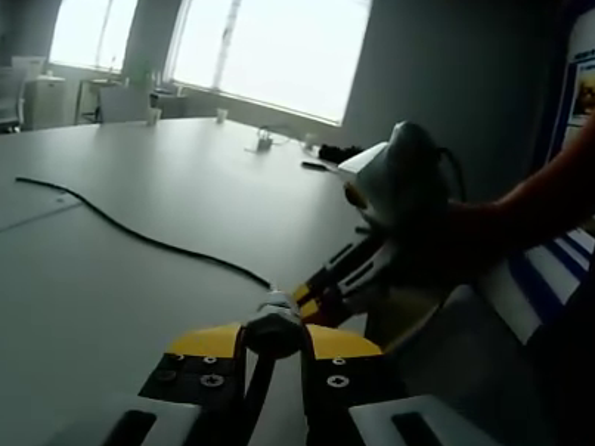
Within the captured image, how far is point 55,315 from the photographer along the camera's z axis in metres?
0.276

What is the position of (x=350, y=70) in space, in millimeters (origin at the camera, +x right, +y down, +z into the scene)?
(468, -1268, 2374)

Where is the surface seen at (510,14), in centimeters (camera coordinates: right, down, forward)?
(182.9, -162.7, 169.2)

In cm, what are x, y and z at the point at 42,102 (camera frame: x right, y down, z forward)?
(-287.3, -127.6, 244.3)

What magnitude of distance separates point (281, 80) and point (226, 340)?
9.193 ft

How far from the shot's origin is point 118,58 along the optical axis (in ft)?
9.633

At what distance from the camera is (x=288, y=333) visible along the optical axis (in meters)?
0.109

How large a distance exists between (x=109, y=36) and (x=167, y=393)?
4.339 metres

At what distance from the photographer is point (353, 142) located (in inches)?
96.87

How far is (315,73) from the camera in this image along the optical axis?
8.112ft

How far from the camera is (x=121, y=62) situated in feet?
9.488

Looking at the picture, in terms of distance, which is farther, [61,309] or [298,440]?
[61,309]

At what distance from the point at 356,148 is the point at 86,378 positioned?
1.809 m

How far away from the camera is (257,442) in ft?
0.795

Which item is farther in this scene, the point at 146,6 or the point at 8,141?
the point at 146,6

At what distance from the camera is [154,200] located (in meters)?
0.640

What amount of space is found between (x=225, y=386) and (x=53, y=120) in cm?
402.5

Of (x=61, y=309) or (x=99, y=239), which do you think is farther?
(x=99, y=239)

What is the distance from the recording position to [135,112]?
1400 millimetres

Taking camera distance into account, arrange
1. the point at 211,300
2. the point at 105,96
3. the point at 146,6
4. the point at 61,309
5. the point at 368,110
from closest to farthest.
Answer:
the point at 61,309
the point at 211,300
the point at 105,96
the point at 368,110
the point at 146,6

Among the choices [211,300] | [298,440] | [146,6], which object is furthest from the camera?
[146,6]

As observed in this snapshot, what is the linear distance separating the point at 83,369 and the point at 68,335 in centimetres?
5.1

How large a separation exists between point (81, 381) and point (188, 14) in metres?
3.449
